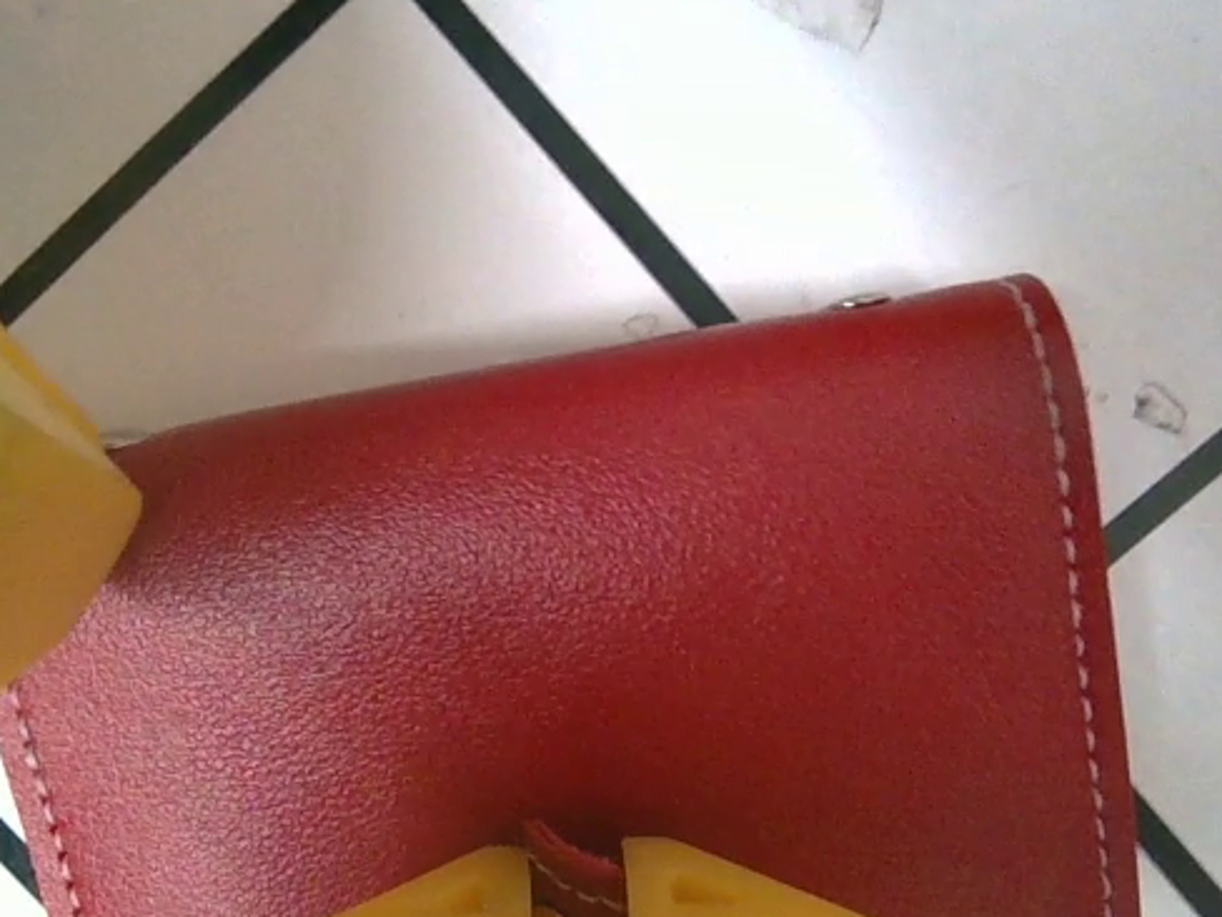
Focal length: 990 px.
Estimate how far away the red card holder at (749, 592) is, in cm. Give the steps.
Real size ≈ 10.5 cm
Opposite edges: (17, 791), (1112, 654)
Apparent size = √((1112 − 17)² + (791 − 654)²) = 1104 px
Distance from the camera = focal length × real size ÷ apparent size = 990 × 10.5 ÷ 1104 = 9.4 cm
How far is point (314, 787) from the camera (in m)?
0.094
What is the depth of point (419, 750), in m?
0.093
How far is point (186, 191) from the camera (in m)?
0.106
